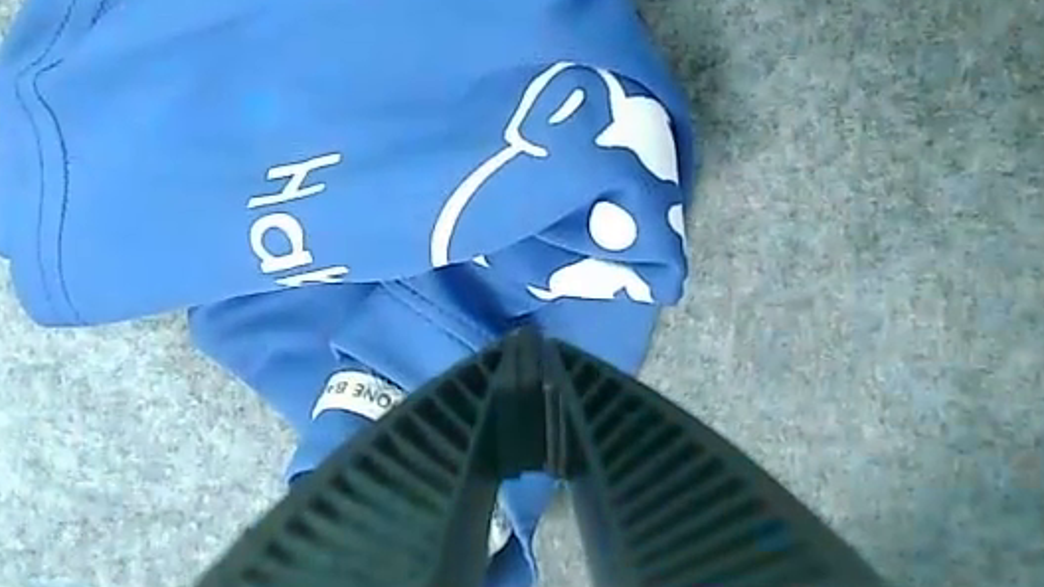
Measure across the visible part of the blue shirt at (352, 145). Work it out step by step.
True size ≈ 17.1 cm
Edges: (6, 260), (654, 47)
Apparent size = √((654 - 6)² + (260 - 47)²) = 682 px
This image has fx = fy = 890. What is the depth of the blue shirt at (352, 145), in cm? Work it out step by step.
Depth = focal length × true size / apparent size = 890 × 17.1 / 682 = 22.3 cm
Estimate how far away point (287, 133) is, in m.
0.215
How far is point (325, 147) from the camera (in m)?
0.212
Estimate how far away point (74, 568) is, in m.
0.285
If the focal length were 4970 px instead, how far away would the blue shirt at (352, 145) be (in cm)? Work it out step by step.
Depth = focal length × true size / apparent size = 4970 × 17.1 / 682 = 124.6 cm
